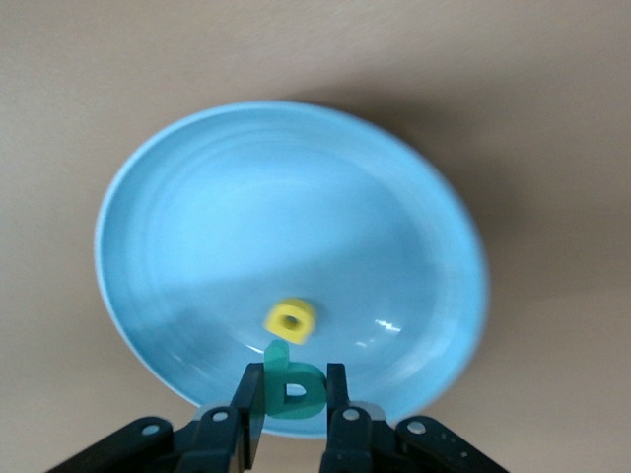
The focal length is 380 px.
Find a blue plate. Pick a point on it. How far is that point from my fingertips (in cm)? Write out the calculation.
Where the fingertips would meet: at (294, 385), depth ~ 16.4 cm
Blue plate: at (254, 204), depth ~ 19.3 cm
Forward = object depth - fingertip depth = 19.3 - 16.4 = 2.9 cm
Right of the fingertips ~ -2.2 cm
Down from the fingertips ~ -8.1 cm
Distance = sqrt(forward**2 + right**2 + down**2) = sqrt(2.9**2 + (-2.2)**2 + (-8.1)**2) = 8.9 cm
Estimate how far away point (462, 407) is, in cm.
24.0
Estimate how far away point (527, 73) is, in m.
0.16
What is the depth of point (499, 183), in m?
0.18
